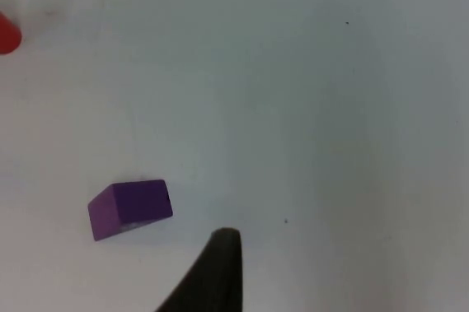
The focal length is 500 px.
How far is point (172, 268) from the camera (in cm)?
35.8
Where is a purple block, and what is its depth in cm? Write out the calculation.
Location: (128, 205)
Edge pixels: (90, 217), (167, 191)
Size in pixels = sqrt((167 - 90)^2 + (217 - 191)^2) = 81 px
Physical size ≈ 5.8 cm
Depth = focal length * physical size / size in pixels = 500 * 5.8 / 81 = 35.8 cm
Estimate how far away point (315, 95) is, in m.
0.397
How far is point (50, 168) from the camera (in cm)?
38.8
